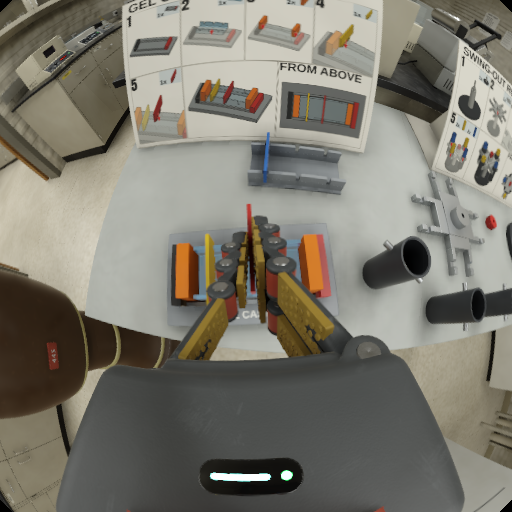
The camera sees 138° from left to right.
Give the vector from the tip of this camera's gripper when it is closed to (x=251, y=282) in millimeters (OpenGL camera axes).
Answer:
(1, -26, 4)

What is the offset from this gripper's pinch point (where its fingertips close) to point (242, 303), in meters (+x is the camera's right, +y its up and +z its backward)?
(-0.004, -0.032, 0.051)

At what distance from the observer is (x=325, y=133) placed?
0.985ft

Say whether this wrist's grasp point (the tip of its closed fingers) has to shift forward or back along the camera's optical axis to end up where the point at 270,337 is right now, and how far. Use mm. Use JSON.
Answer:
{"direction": "forward", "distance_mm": 78}

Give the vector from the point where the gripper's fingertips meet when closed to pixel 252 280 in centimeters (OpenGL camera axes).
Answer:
(0.1, -2.4, 0.3)

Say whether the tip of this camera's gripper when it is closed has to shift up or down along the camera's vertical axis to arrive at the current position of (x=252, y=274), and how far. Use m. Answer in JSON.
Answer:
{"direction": "down", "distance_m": 0.020}

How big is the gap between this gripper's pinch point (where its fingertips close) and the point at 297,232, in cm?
11.3

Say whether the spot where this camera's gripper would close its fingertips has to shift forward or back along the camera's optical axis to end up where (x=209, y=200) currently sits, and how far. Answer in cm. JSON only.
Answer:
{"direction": "forward", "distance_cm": 12.8}

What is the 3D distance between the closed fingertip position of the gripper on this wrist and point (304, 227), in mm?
121

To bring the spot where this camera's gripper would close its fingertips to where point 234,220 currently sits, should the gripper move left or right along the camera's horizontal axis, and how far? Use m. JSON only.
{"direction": "left", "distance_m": 0.025}

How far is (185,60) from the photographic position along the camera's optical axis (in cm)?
22.0

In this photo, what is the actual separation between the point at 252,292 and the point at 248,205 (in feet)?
0.244

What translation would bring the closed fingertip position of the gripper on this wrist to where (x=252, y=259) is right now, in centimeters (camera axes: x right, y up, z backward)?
(0.1, -0.8, -0.1)

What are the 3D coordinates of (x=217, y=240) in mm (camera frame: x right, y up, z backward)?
(-48, 19, -263)

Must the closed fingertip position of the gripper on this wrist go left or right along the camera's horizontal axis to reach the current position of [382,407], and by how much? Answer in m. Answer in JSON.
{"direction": "right", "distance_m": 0.032}

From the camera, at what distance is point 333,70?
222 mm

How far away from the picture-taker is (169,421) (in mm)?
34

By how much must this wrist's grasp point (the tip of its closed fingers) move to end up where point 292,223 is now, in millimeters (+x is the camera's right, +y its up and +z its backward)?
(54, 39, -116)
